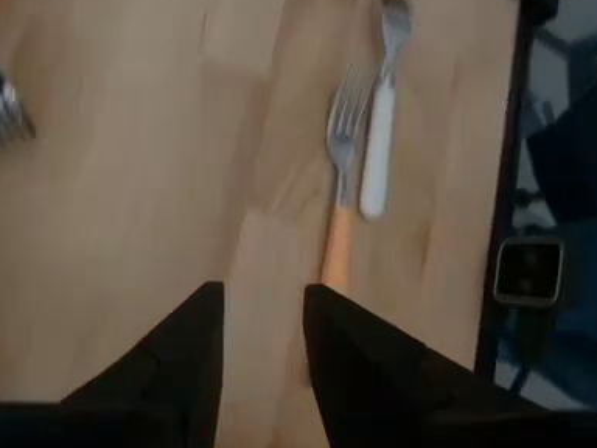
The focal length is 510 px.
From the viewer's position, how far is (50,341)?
0.754 feet

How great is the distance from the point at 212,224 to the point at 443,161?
18.6cm

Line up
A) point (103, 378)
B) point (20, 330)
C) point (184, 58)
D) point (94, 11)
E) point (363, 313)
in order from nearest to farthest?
1. point (103, 378)
2. point (363, 313)
3. point (20, 330)
4. point (94, 11)
5. point (184, 58)

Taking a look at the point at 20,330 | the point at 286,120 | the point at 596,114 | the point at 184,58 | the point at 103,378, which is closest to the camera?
the point at 103,378

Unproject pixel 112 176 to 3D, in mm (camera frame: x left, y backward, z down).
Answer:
(98, -254, -25)

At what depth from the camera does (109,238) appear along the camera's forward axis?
0.25m

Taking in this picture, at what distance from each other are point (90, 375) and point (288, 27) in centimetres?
23.6

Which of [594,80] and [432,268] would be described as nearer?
[432,268]

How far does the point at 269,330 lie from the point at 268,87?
0.15 m

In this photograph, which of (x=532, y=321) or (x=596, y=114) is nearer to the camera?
(x=532, y=321)

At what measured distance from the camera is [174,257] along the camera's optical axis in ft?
0.88

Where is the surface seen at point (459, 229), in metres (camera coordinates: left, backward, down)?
(-0.113, -0.379, 0.004)

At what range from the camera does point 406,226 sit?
354 millimetres

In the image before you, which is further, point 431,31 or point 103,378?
point 431,31

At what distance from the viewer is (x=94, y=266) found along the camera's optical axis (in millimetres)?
244

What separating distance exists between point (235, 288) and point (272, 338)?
0.04 m

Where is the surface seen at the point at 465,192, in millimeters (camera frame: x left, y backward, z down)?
(-119, -387, -23)

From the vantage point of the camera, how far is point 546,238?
0.36 metres

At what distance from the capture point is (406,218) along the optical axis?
0.35 metres

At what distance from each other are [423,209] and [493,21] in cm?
17.5

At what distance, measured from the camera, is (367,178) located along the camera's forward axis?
13.05 inches

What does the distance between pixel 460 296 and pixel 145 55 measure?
0.27 metres

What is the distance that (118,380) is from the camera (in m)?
0.06
